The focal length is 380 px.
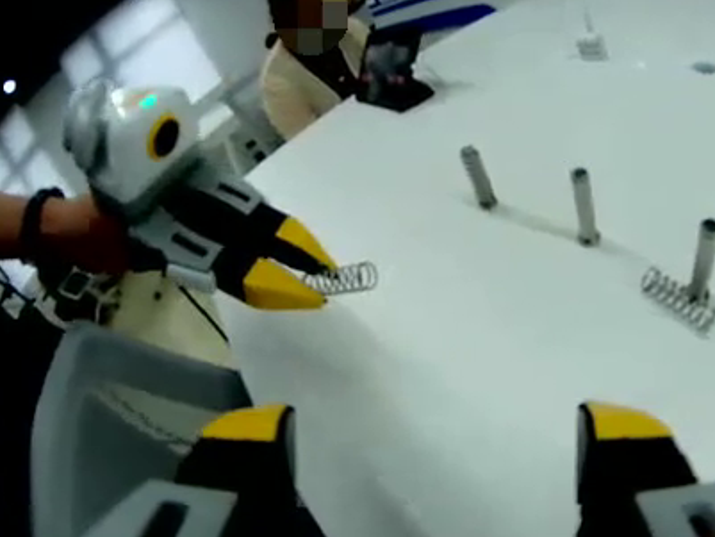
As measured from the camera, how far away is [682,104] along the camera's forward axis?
0.808 feet

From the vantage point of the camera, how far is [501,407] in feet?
0.608

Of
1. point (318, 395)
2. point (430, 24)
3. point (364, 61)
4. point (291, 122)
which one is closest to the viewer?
point (318, 395)

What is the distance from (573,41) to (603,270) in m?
0.511

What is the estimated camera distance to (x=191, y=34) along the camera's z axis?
344.5cm

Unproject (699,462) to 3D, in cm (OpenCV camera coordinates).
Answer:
(14.8, 9.9, 10.1)

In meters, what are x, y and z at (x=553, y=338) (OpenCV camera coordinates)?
(0.112, 0.043, 0.194)

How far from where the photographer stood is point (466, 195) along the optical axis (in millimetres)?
328

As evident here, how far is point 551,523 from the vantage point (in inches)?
5.08

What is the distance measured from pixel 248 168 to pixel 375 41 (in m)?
1.530

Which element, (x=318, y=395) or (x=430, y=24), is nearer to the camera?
(x=318, y=395)

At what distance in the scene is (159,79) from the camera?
138.01 inches

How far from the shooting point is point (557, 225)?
247mm

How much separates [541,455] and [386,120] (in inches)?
21.04

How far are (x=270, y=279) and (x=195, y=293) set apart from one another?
241.4cm

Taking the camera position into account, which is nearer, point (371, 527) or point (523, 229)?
point (371, 527)

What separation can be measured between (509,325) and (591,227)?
0.086 metres

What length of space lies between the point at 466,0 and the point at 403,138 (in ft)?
8.838

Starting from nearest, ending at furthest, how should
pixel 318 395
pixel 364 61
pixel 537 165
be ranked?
pixel 318 395, pixel 537 165, pixel 364 61

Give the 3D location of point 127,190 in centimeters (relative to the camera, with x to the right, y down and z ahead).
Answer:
(-13.4, -3.9, 18.2)

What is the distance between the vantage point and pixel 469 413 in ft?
0.637

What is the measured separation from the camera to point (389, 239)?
0.343 metres

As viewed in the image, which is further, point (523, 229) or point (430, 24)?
point (430, 24)
